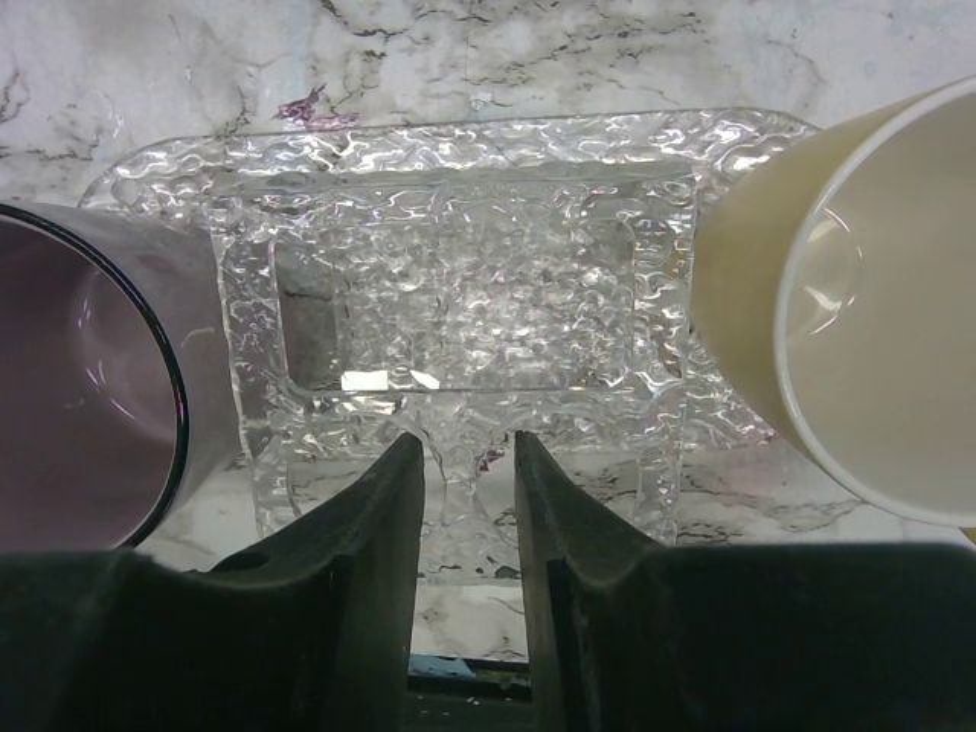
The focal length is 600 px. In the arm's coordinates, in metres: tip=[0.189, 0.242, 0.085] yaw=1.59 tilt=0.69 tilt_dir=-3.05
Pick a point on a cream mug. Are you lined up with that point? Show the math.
Cream mug: at (870, 305)
Going straight down, the gripper lands at: (489, 392)
Offset right in the image ≈ 0.131 m
Offset up in the image ≈ 0.028 m
Image right, in the arm's axes = (cos(yaw), sin(yaw)) = (cos(1.59), sin(1.59)) = (-0.019, 1.000)
Image up, in the arm's axes = (-sin(yaw), cos(yaw)) = (-1.000, -0.019)
Move = offset right * image right + offset up * image up = 0.131 * (-0.019, 1.000) + 0.028 * (-1.000, -0.019) = (-0.030, 0.130) m
New position = tip + move = (0.189, 0.242) + (-0.030, 0.130) = (0.159, 0.372) m
Distance to move = sqrt((-0.030)^2 + 0.130^2) = 0.133 m
Lined up (within 0.02 m)? 0.133 >= 0.02, so no
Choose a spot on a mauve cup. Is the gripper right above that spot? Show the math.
Mauve cup: at (77, 404)
Going straight down, the gripper lands at: (489, 392)
Offset right in the image ≈ -0.138 m
Offset up in the image ≈ 0.002 m
Image right, in the arm's axes = (cos(yaw), sin(yaw)) = (cos(1.59), sin(1.59)) = (-0.019, 1.000)
Image up, in the arm's axes = (-sin(yaw), cos(yaw)) = (-1.000, -0.019)
Move = offset right * image right + offset up * image up = -0.138 * (-0.019, 1.000) + 0.002 * (-1.000, -0.019) = (0.001, -0.138) m
New position = tip + move = (0.189, 0.242) + (0.001, -0.138) = (0.190, 0.104) m
Distance to move = sqrt(0.001^2 + (-0.138)^2) = 0.138 m
Lined up (within 0.02 m)? 0.138 >= 0.02, so no
